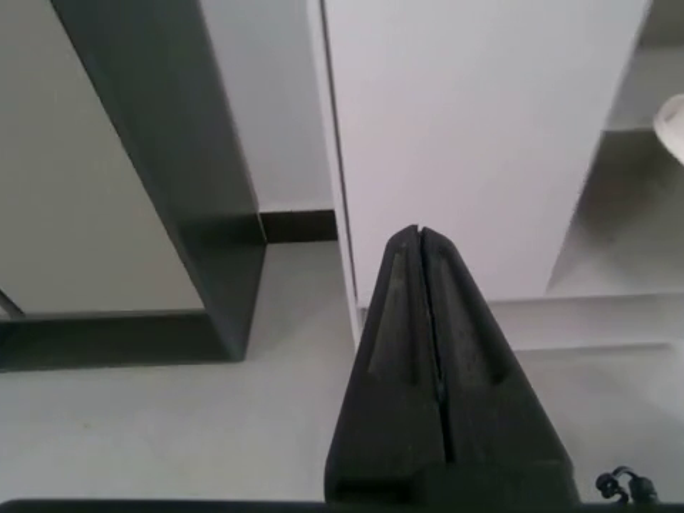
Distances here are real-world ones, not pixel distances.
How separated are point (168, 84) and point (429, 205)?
0.349m

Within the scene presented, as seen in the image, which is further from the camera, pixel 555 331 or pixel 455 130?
pixel 555 331

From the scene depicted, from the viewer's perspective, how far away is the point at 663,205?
713 millimetres

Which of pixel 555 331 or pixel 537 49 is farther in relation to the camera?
pixel 555 331

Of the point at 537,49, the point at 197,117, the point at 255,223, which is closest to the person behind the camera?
the point at 537,49

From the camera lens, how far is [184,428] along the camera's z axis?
2.395ft

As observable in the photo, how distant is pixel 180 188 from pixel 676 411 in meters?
0.786

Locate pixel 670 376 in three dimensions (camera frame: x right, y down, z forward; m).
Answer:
(0.527, 0.194, 0.696)

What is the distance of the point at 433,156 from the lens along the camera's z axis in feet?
1.656

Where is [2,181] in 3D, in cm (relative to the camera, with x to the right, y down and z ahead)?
(-36.8, -8.1, 53.6)

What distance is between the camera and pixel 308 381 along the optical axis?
0.759m

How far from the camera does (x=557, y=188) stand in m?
0.523

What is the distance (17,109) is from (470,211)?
1.585 ft

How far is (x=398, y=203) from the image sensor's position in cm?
55.5

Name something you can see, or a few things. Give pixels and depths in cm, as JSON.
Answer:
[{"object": "floor", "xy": [213, 413], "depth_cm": 74.0}]

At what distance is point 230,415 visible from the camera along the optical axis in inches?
28.94

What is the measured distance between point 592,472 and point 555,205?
391 mm

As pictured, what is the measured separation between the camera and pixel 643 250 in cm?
66.6
